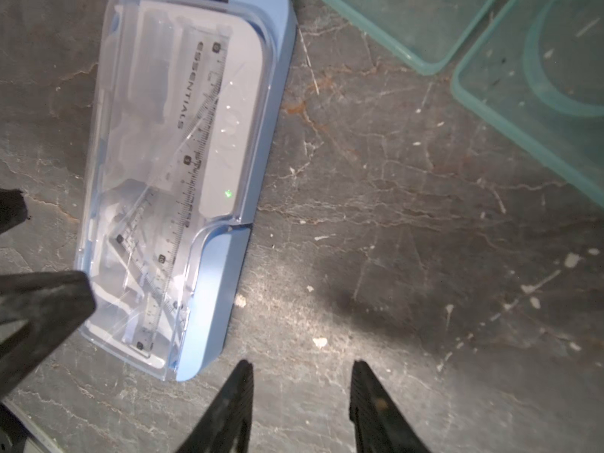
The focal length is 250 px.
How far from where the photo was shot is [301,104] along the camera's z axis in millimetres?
127

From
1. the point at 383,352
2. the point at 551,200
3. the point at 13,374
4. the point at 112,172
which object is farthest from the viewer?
the point at 112,172

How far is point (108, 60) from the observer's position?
139mm

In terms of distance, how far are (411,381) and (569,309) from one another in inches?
2.78

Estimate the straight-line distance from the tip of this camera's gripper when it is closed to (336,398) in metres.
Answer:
0.055

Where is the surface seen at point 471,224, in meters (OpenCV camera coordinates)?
(0.074, -0.001, 0.109)

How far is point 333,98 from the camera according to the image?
0.122m

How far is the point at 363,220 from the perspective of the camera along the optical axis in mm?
123

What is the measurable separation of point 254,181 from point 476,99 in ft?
0.335

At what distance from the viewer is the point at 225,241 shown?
0.125 m

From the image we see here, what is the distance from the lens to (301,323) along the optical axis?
0.137 meters

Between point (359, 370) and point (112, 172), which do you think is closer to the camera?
point (359, 370)

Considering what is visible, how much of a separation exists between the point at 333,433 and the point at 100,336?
5.90 inches

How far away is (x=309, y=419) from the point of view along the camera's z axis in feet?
0.462

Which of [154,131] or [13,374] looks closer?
[13,374]

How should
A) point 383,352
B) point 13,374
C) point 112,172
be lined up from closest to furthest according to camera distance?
point 13,374 → point 383,352 → point 112,172

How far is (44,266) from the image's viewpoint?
7.92 inches

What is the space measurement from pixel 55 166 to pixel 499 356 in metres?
0.292

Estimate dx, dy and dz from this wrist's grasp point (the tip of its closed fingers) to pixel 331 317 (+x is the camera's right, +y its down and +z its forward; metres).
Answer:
(0.014, -0.007, 0.037)

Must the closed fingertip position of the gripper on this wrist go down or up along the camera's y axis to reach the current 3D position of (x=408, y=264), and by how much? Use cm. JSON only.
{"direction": "up", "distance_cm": 3.4}

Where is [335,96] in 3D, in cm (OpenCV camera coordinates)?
(1.6, -5.8, 12.2)

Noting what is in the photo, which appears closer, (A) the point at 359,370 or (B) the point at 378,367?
(A) the point at 359,370

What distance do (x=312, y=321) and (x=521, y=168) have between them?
0.114m

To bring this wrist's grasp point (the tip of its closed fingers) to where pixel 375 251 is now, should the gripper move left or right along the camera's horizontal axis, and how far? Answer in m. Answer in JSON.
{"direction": "right", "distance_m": 0.034}

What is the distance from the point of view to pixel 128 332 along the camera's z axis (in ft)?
0.504

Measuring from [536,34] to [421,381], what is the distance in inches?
5.68

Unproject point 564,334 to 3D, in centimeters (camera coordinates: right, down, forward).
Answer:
(10.7, 4.1, 10.2)
